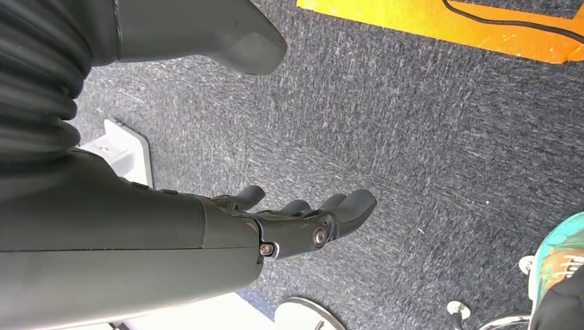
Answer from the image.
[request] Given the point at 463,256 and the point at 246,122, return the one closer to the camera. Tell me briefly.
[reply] the point at 463,256
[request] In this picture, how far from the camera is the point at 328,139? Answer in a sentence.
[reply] I'd say 84.6 cm.
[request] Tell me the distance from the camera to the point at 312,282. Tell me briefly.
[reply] Roughly 112.8 cm from the viewpoint.
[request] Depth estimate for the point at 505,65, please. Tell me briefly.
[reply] Roughly 56.0 cm.
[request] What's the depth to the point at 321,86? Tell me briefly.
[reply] Depth: 79.6 cm.
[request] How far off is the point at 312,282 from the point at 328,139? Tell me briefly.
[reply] Around 59.0 cm, point to point.
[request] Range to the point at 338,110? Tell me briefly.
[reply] Roughly 79.3 cm from the viewpoint.
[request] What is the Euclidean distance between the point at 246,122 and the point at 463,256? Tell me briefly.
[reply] Estimated: 75.0 cm.
